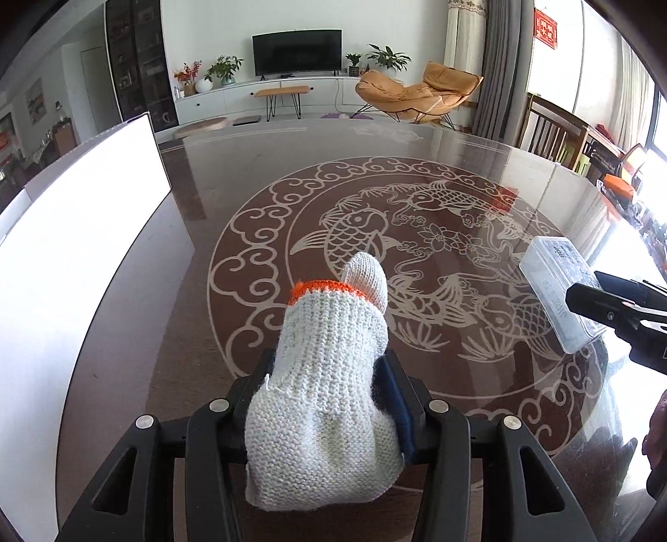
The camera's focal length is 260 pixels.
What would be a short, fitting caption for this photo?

Gripper holding a knitted glove over a table

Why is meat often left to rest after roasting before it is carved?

Resting helps the meat hold on to its juices when it is cut.

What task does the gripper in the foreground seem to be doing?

Picking up or moving a glove

How far do you reckon the dark glossy counter at <417, 166> is from the point at <287, 180>? I need it in m. Round it.

0.15 m

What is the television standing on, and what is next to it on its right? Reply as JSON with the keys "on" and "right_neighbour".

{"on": "white cabinet", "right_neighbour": "potted plant"}

